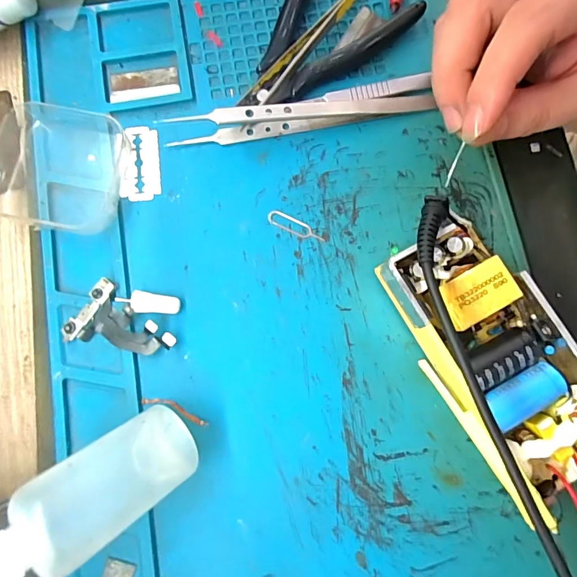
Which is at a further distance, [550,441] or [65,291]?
[65,291]

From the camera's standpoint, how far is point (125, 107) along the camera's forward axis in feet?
0.73

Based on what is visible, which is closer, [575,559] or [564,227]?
[575,559]

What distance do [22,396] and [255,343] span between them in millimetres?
121

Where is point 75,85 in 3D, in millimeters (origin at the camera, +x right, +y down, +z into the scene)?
(-122, -116, 226)

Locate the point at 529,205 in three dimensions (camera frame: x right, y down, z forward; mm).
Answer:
(134, -46, 219)

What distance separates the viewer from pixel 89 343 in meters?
0.20

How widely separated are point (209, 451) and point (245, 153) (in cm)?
15.6

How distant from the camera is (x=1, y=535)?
138mm

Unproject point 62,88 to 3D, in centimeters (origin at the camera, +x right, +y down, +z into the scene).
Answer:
(-12.9, -11.4, 22.5)

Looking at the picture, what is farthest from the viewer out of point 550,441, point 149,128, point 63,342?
point 149,128

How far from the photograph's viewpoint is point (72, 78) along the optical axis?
22.6 centimetres

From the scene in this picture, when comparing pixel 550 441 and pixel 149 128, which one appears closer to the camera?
pixel 550 441

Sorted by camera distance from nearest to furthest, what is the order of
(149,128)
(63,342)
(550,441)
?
1. (550,441)
2. (63,342)
3. (149,128)

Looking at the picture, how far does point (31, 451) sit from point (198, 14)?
0.841 feet

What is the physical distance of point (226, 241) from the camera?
0.698ft

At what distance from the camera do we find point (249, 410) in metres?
0.20

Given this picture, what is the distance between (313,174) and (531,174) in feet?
0.40

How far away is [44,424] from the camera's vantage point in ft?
0.65

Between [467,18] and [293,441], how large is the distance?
201mm

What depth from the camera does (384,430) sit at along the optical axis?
198 mm

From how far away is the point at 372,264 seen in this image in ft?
0.69

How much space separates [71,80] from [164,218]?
0.10 meters
